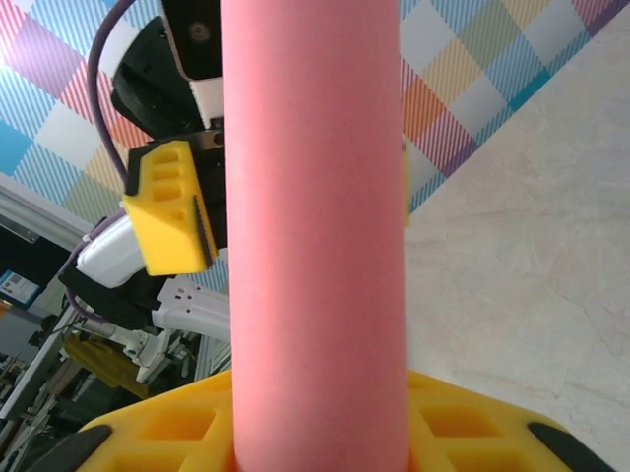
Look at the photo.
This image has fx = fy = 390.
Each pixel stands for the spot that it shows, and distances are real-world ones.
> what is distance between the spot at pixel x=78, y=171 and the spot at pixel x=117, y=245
34.1 cm
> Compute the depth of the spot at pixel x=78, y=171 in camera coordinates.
65.0 cm
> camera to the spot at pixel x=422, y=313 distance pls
58.5 cm
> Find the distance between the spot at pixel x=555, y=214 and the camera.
50.4 cm
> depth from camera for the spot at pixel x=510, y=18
66.3 cm
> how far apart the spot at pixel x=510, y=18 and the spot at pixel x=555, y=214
38.6 cm
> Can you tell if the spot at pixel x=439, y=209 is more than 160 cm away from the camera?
no
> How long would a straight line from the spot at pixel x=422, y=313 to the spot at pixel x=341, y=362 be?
57.0 cm
